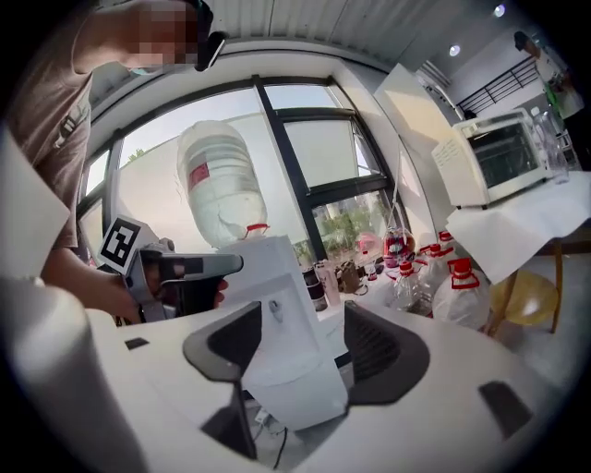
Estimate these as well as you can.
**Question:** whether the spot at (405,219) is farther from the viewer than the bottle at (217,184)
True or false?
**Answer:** True.

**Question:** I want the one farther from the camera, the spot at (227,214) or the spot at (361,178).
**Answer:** spot at (361,178)

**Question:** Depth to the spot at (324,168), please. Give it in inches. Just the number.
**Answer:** 45.0

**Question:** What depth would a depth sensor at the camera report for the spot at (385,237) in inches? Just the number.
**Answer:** 38.3

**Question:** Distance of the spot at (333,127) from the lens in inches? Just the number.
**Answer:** 46.0

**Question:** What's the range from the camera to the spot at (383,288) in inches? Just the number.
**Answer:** 28.6

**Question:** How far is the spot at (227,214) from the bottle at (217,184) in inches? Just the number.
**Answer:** 3.8

